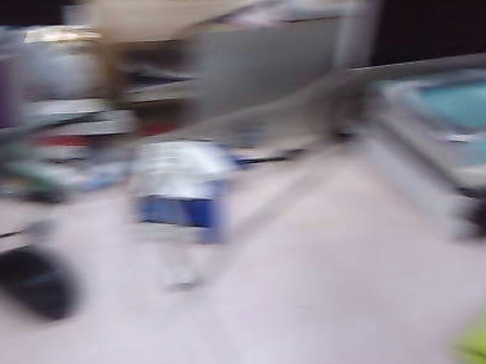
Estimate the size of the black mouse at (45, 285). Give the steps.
True size ≈ 9.3 cm
Endpoints: (1, 253), (74, 306)
Apparent size = √((74 - 1)² + (306 - 253)²) = 90 px
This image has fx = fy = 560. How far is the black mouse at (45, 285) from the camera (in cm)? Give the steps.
Distance = focal length · true size / apparent size = 560 · 9.3 / 90 = 57.9 cm
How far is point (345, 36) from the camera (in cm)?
74.1
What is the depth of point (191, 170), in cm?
69.0
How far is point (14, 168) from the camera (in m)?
0.689
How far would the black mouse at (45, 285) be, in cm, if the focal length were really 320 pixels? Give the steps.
Distance = focal length · true size / apparent size = 320 · 9.3 / 90 = 33.1 cm
